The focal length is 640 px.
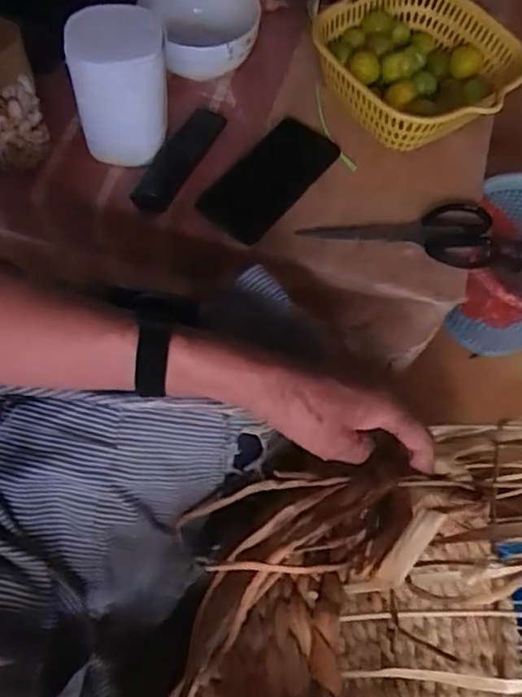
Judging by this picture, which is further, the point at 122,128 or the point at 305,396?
the point at 122,128

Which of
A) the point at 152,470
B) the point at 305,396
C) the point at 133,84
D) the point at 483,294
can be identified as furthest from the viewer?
the point at 483,294

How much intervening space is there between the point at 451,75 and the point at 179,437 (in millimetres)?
515

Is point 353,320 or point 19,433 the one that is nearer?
point 19,433

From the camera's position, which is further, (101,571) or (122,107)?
(122,107)

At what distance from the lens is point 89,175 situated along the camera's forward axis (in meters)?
0.651

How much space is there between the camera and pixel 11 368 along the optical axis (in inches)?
16.39

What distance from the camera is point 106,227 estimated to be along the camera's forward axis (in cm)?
65.8

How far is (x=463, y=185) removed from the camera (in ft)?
2.130

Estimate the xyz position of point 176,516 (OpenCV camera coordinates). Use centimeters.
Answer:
(-6.9, 13.7, 52.2)

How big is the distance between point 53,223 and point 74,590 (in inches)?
14.85

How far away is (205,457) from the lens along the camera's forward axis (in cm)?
50.1

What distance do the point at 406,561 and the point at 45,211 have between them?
505mm

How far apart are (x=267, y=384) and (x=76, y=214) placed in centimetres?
33.2

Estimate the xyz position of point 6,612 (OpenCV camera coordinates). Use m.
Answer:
(-0.176, 0.181, 0.441)

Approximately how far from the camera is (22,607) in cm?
45.5

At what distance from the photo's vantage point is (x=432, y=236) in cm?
63.6

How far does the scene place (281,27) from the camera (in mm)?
779

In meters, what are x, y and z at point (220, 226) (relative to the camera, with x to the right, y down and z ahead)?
(-0.040, -0.122, 0.627)

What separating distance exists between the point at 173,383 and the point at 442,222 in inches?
13.72

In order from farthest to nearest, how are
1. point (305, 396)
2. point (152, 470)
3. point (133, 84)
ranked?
point (133, 84) > point (152, 470) > point (305, 396)

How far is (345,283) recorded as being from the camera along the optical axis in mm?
622

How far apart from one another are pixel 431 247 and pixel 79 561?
16.94 inches
